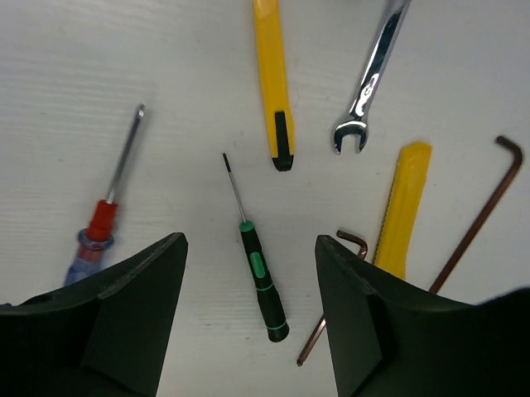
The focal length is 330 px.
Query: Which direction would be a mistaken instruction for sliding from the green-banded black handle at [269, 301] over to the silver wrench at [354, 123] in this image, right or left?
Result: Left.
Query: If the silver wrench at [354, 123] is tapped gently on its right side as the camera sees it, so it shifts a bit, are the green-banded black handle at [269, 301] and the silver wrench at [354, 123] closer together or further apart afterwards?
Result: Closer together.
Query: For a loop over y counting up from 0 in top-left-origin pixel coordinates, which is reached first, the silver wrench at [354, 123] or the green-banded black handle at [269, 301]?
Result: The silver wrench.
